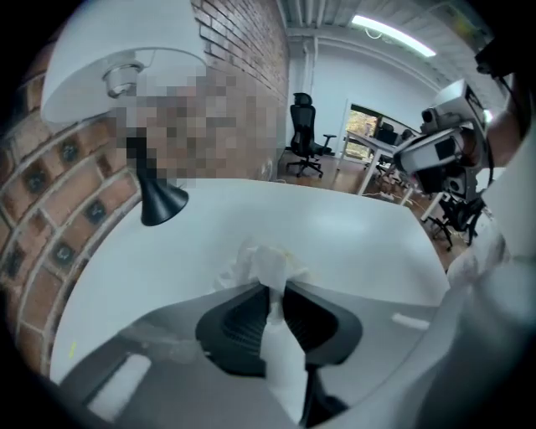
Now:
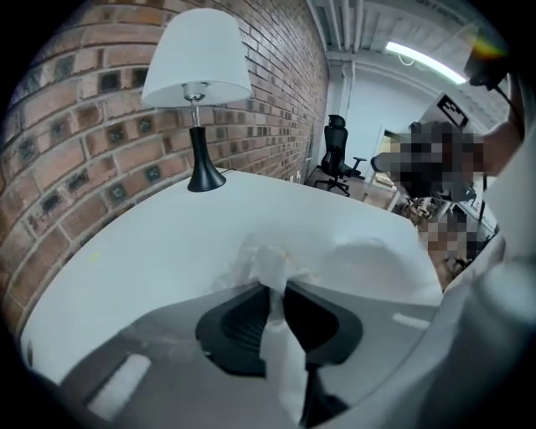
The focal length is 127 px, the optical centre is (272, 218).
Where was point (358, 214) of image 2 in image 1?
[362, 217]
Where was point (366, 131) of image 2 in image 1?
[332, 106]
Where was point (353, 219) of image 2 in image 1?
[361, 226]
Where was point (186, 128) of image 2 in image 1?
[123, 139]
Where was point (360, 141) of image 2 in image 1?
[327, 117]
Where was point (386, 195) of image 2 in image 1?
[357, 168]
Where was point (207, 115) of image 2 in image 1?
[149, 112]
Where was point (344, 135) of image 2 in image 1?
[312, 113]
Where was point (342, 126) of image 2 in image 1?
[308, 104]
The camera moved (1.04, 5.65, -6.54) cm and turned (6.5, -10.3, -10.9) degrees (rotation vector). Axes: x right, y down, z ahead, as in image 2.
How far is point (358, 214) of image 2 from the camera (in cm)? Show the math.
Match in image 1: (362, 217)
Lens distortion: too large to triangulate
Depth by eye ≈ 21.7 cm
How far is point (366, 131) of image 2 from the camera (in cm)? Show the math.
Match in image 1: (332, 106)
Lens distortion: too large to triangulate
Depth by eye ≈ 188.1 cm
